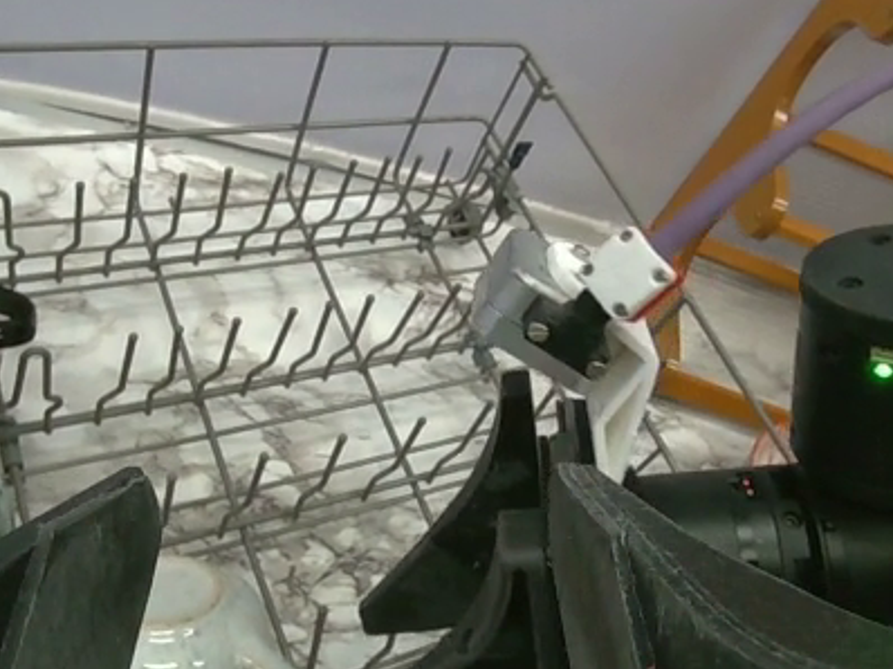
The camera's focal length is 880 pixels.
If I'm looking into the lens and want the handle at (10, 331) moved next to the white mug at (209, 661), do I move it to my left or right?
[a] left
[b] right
a
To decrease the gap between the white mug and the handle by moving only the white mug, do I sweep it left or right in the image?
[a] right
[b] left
b
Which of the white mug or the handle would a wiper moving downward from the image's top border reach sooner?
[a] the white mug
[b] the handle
b
